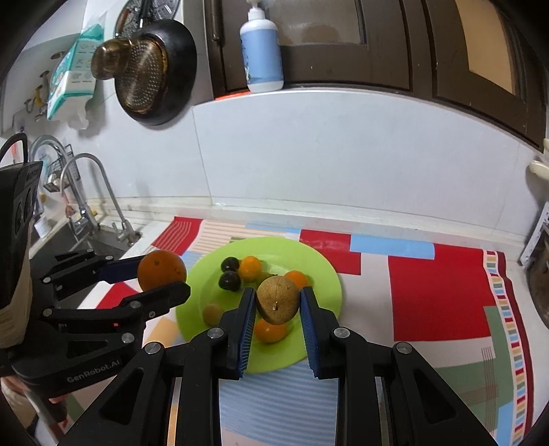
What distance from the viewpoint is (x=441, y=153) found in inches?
8.92

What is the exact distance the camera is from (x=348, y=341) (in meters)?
0.067

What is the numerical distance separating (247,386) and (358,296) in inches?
7.09

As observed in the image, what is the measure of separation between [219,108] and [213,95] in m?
0.087

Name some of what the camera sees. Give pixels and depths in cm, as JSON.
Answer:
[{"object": "brown fruit", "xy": [278, 300], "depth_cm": 10.7}]

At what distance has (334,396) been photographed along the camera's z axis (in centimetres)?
16.2

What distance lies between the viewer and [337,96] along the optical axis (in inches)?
9.26

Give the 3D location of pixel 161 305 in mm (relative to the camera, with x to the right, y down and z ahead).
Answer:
(-76, 45, 118)

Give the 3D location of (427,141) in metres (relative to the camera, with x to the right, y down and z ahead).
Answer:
(0.216, -0.136, 0.227)

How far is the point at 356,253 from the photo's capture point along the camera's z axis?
1.056 ft

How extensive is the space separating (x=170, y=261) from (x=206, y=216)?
29.2 cm

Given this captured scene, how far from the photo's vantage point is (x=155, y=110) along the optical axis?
0.277m

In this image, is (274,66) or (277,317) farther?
(274,66)

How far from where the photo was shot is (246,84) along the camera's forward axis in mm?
309

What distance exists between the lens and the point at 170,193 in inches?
16.99

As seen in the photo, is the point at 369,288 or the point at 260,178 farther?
the point at 260,178

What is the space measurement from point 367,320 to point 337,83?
357 mm

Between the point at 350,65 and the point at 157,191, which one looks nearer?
the point at 350,65
